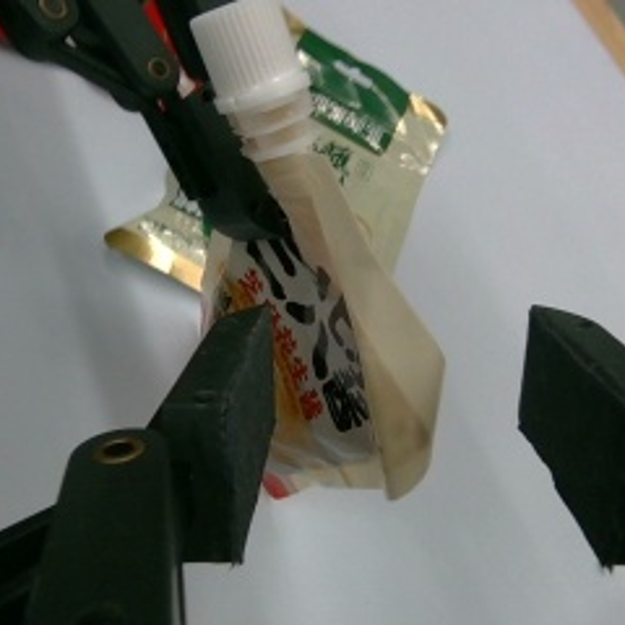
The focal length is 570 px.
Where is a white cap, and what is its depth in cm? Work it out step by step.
Pixel: (243, 35)
Endpoints: (209, 68), (291, 41)
Size in the image = √((291 − 209)² + (68 − 41)²) = 86 px
Actual size ≈ 1.7 cm
Depth = focal length × actual size / size in the image = 570 × 1.7 / 86 = 11.3 cm
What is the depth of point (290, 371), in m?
0.153
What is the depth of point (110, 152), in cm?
27.1
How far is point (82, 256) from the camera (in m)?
0.245
